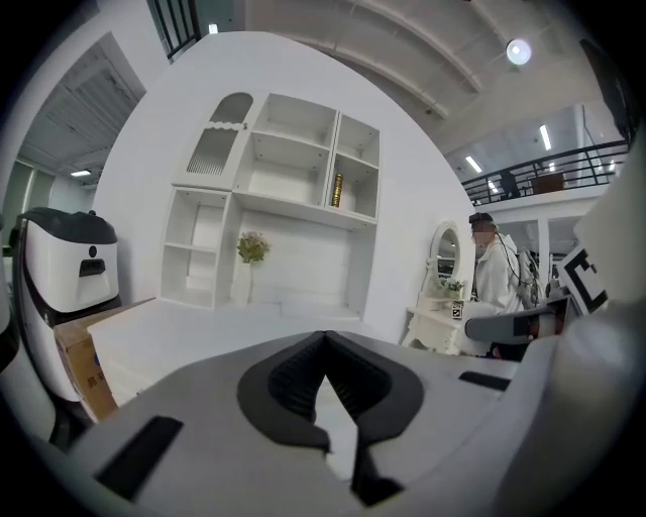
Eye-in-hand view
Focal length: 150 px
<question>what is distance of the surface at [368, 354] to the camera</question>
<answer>7.4 centimetres</answer>
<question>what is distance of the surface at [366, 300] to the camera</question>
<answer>75.0 centimetres</answer>
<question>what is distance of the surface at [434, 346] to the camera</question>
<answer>86.8 centimetres</answer>
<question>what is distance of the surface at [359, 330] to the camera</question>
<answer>63.9 centimetres</answer>
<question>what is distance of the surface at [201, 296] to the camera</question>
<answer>61.6 centimetres</answer>
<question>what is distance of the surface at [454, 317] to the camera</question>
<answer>84.8 centimetres</answer>
